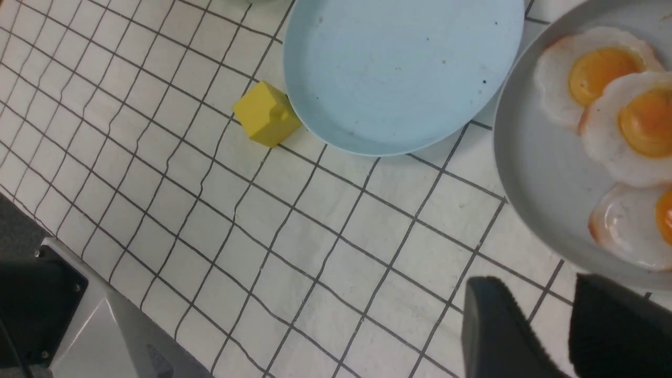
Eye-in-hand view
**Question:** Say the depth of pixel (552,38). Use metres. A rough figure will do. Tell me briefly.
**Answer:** The camera sees pixel (552,38) at a depth of 0.31 metres.

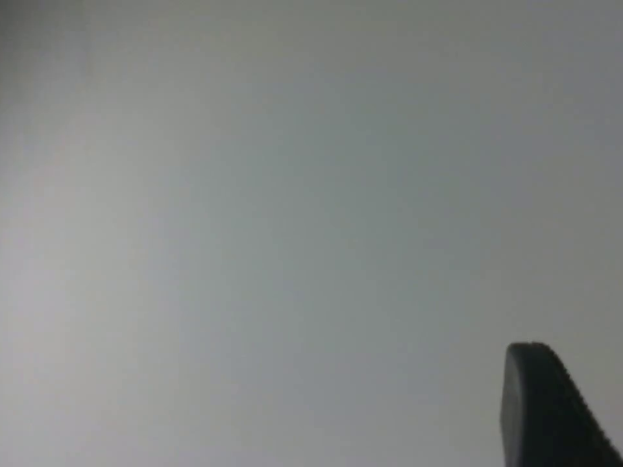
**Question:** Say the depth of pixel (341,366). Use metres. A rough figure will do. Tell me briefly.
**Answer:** The camera sees pixel (341,366) at a depth of 0.43 metres.

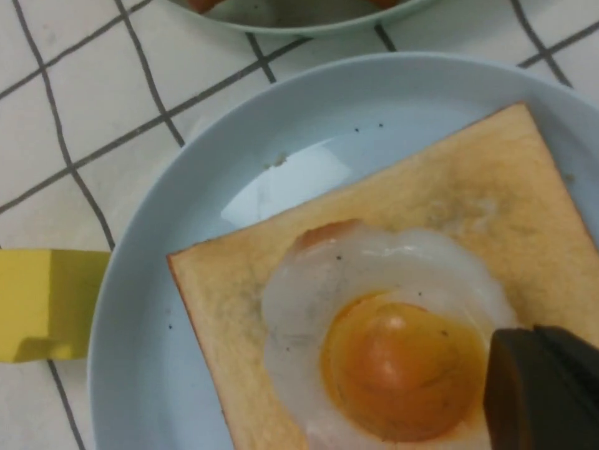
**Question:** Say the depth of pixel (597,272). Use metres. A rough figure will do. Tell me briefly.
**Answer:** The camera sees pixel (597,272) at a depth of 0.15 metres.

